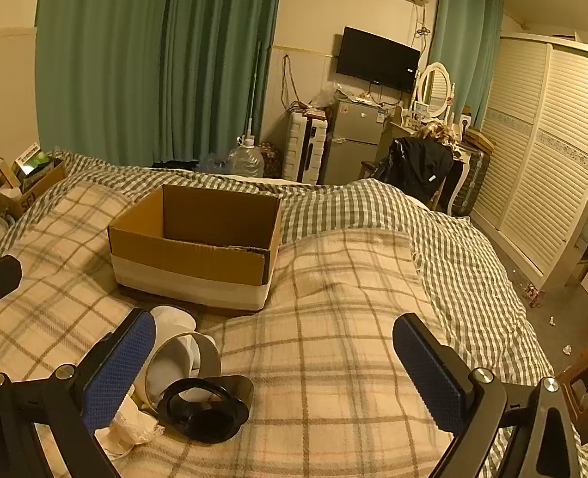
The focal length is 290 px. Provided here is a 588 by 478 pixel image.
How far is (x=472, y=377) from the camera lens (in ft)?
0.210

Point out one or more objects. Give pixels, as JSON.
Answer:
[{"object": "wardrobe", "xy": [554, 151]}, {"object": "tape roll", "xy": [184, 359]}]

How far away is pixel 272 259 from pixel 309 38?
233.1 centimetres

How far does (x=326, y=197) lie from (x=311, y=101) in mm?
1808

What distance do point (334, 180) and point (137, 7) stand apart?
77.88 inches

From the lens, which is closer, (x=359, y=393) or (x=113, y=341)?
(x=113, y=341)

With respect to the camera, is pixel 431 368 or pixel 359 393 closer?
pixel 431 368

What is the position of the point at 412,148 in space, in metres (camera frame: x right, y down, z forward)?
(0.671, -0.500, 1.443)

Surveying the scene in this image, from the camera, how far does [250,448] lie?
0.173 metres

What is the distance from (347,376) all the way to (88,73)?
1.565 meters

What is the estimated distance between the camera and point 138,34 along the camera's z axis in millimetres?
1329

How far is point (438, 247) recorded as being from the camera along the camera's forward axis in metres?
0.595

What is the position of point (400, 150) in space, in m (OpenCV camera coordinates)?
(0.603, -0.493, 1.472)

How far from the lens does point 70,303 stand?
26.2cm

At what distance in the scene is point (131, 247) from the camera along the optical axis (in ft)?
1.051

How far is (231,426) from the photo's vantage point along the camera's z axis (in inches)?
7.02

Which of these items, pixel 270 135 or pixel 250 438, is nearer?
pixel 250 438

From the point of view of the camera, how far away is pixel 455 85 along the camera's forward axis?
2141 mm
